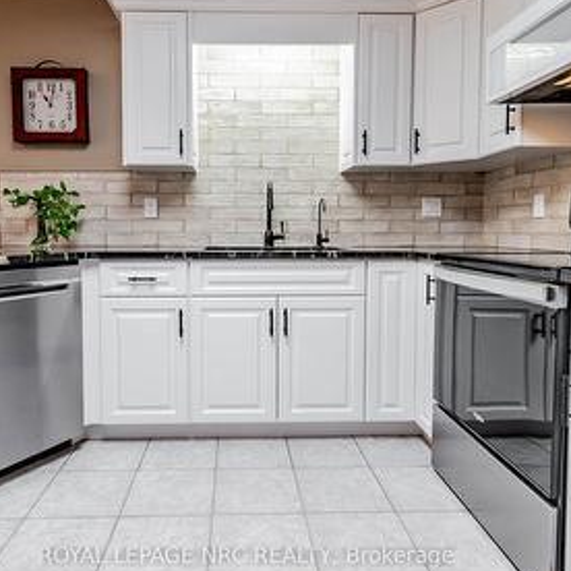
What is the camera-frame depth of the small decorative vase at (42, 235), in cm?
275.0
